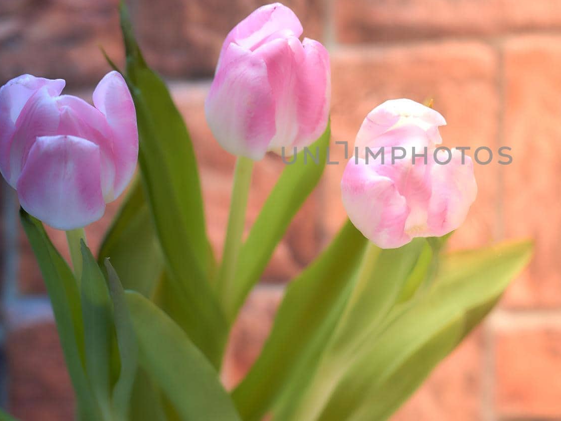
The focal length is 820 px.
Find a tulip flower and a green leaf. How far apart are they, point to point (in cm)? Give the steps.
Tulip flower: at (263, 104), depth ≈ 26.1 cm
Green leaf: at (174, 198), depth ≈ 28.9 cm
Gap across the image ≈ 4.8 cm
Depth gap = 28.9 − 26.1 = 2.8 cm
Distance = √(gap across the image² + depth gap²) = √(4.8² + 2.8²) = 5.6 cm
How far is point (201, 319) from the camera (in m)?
0.306
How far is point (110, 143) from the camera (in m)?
0.254
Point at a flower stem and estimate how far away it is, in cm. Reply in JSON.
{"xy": [234, 228], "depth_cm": 30.1}
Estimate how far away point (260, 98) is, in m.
0.260
